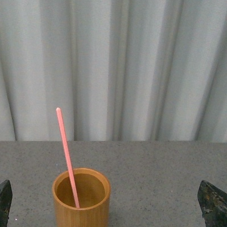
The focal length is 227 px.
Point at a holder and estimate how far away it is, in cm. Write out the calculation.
Position in the image: (81, 219)
Endpoints: (55, 217), (108, 217)
Span in the image = 108 − 55 = 53 px
Physical span ≈ 7.0 cm
Depth = focal length × physical span ÷ span in the image = 227 × 7.0 ÷ 53 = 30.0 cm
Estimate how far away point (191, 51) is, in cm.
56.0
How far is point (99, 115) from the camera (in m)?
0.628
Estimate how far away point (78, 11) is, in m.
0.519
